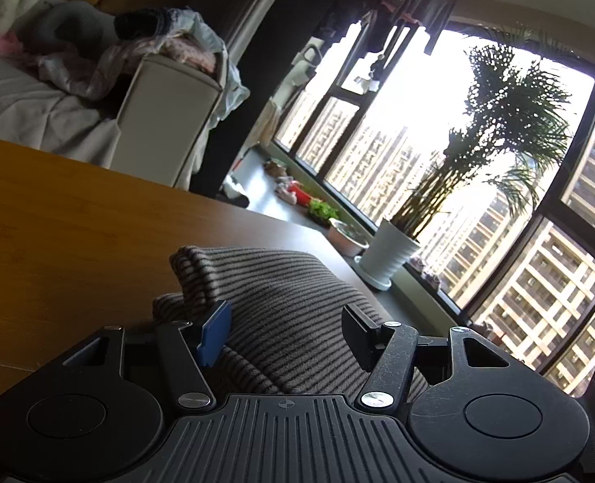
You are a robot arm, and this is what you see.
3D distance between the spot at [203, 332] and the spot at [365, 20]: 126.9 inches
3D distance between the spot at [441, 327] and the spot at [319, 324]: 79.7 inches
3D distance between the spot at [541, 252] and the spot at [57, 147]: 93.5 inches
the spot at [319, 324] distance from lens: 6.2 inches
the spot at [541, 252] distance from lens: 60.0 inches
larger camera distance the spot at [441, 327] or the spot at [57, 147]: The spot at [441, 327]
